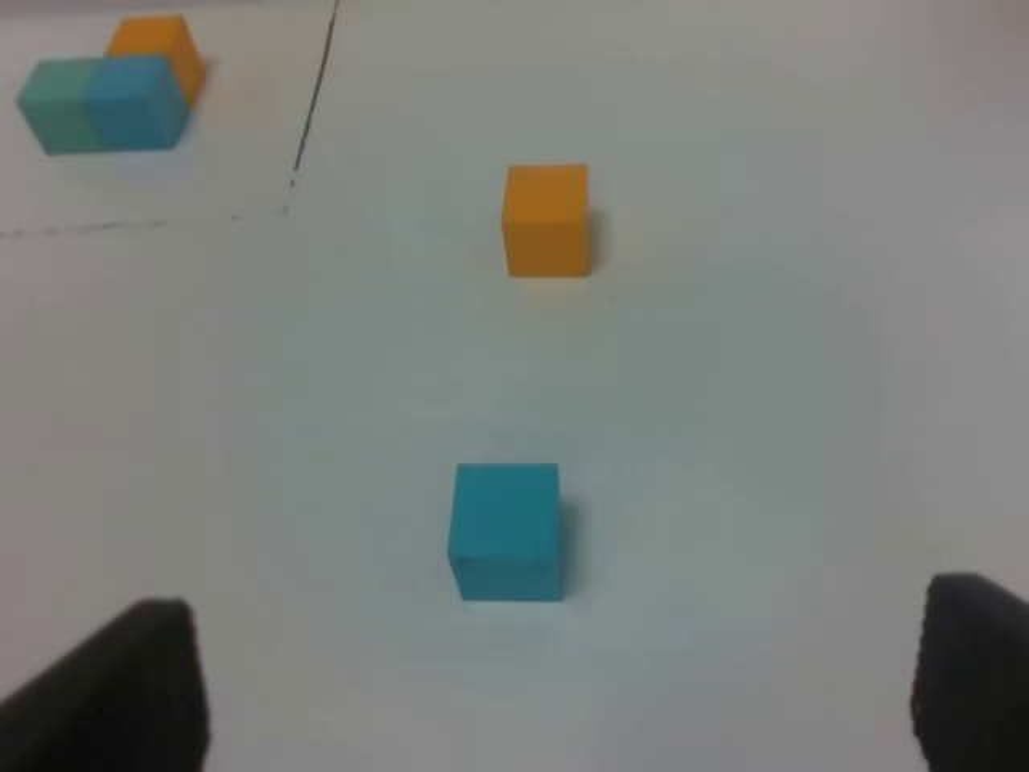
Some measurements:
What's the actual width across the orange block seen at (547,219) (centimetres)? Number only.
4.2

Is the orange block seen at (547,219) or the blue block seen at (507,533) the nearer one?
blue block

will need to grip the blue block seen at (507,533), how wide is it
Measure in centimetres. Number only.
4.2

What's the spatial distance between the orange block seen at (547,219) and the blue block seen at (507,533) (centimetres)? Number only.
17.8

